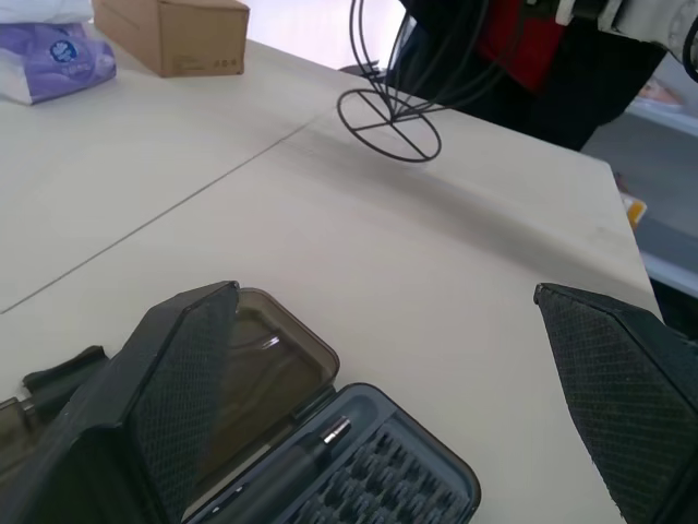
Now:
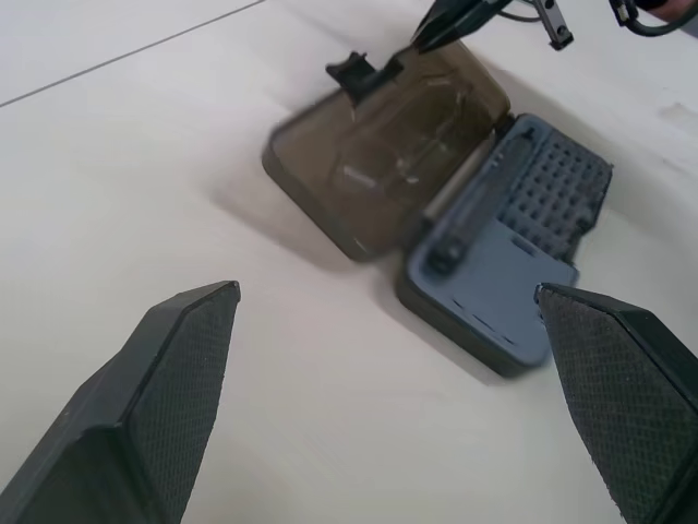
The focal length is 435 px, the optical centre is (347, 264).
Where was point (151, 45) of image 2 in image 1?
[38, 285]
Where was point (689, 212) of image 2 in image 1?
hidden
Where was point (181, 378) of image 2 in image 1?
on the gripper
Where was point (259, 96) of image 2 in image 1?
hidden
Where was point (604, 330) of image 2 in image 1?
on the gripper
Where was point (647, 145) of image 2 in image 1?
[583, 279]
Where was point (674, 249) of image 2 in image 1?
hidden
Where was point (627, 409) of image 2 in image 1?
on the gripper
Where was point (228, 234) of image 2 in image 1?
out of view
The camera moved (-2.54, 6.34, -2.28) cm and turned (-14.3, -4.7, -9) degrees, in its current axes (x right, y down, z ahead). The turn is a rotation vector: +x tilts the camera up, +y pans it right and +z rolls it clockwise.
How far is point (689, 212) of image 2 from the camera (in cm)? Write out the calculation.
Match in image 1: hidden, so can't triangulate
Depth ≈ 34.1 cm
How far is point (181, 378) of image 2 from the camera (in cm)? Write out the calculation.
Match in image 1: it moves with the camera, so can't triangulate
Depth ≈ 7.0 cm
